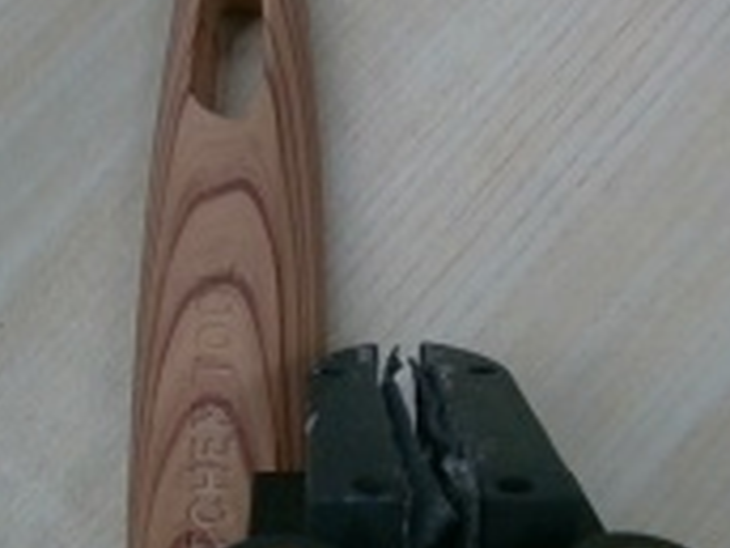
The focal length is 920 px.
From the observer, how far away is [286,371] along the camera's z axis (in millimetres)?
108

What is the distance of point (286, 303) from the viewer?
11.1cm

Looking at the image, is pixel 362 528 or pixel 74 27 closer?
pixel 362 528

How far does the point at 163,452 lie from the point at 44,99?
59 mm

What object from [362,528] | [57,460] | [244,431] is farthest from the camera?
[57,460]

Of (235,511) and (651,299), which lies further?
(651,299)

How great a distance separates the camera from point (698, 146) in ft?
0.429

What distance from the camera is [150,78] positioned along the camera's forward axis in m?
0.134

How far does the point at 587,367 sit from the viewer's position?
4.87 inches

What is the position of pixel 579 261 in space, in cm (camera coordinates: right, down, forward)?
(2.9, -0.1, 12.7)

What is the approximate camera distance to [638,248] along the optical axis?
0.418 feet

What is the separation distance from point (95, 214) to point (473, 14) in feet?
0.199

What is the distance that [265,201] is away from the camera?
0.112 m

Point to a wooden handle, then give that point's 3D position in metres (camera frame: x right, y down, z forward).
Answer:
(222,274), at (-0.017, 0.000, 0.110)

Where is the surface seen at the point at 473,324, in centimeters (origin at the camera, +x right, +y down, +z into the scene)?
(1.5, 0.7, 12.5)

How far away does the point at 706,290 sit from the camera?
0.126 metres

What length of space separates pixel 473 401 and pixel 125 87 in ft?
0.246
